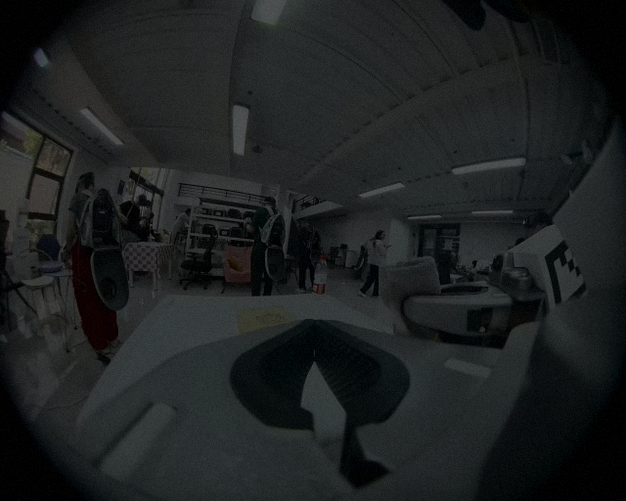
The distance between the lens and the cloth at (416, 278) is 123 millimetres.
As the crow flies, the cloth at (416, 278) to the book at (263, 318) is 418 millimetres.
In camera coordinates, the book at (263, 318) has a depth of 408 millimetres.
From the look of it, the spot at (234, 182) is 4704 millimetres from the camera.
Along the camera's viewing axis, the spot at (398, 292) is 131 millimetres out.
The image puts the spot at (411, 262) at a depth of 131 millimetres.
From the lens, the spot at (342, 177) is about 3395 millimetres away.
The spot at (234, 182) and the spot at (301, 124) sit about 3874 millimetres from each other.
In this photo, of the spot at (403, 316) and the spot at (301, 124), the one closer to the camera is the spot at (403, 316).
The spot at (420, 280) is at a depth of 122 millimetres.
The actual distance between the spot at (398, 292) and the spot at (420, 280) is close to 24 millimetres.
